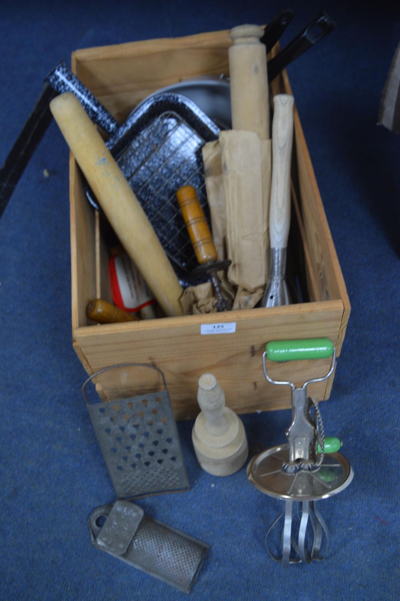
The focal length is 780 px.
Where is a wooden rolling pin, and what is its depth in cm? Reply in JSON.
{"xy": [118, 201], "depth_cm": 106.8}
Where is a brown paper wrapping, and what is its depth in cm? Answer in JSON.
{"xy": [241, 210], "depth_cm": 109.3}
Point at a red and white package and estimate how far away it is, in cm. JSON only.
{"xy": [128, 285], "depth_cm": 118.3}
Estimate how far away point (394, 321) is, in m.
1.218
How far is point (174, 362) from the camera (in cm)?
100.3
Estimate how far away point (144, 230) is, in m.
1.081
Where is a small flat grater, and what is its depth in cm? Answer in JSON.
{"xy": [139, 441], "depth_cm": 101.6}
